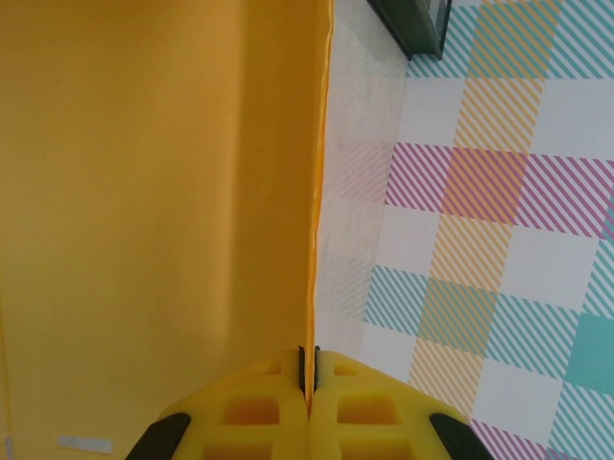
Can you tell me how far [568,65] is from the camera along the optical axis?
1.410 feet

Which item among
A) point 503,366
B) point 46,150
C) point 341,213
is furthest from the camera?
point 503,366

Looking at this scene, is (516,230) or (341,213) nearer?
(341,213)

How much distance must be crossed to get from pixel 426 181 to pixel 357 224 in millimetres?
132

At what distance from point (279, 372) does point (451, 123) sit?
487 mm

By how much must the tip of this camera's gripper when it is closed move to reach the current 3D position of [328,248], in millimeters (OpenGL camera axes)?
(25, 17, -294)

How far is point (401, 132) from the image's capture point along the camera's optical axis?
0.52 metres

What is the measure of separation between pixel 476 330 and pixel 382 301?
0.13 m

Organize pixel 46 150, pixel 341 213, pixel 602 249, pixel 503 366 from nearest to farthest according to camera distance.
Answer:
pixel 46 150 < pixel 341 213 < pixel 602 249 < pixel 503 366

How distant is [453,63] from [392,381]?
51.1 cm

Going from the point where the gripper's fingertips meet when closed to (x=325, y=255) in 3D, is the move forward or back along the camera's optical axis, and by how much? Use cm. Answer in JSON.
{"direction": "forward", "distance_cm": 28.9}

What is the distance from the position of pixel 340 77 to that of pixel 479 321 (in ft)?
1.17

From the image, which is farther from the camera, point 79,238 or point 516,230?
point 516,230

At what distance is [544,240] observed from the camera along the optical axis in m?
0.45

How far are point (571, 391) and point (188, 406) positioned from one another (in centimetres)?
53.9

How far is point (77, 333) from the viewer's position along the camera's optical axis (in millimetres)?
186

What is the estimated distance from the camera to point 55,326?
18.4 cm

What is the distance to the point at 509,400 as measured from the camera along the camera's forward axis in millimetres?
479

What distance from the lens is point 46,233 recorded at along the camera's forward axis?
177mm

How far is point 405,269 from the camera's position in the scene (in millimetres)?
528

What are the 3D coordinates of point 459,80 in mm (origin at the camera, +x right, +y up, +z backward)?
(202, 194, -482)

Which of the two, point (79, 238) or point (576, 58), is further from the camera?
point (576, 58)

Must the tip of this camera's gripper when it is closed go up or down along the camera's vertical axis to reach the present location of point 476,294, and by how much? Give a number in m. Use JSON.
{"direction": "down", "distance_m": 0.048}

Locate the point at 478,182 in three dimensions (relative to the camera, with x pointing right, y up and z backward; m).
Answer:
(0.224, 0.062, -0.479)

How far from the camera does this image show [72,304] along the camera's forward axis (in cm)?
18.4

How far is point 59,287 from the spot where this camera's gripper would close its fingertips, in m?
0.15

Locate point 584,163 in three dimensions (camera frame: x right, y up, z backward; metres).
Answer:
(0.324, 0.078, -0.428)
